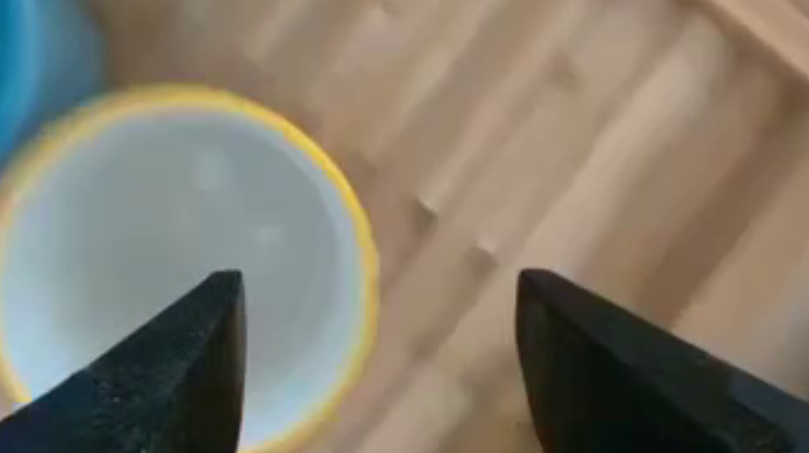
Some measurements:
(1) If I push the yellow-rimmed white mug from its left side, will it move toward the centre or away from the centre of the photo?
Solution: toward the centre
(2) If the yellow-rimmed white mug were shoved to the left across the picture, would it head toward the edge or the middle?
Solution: the edge
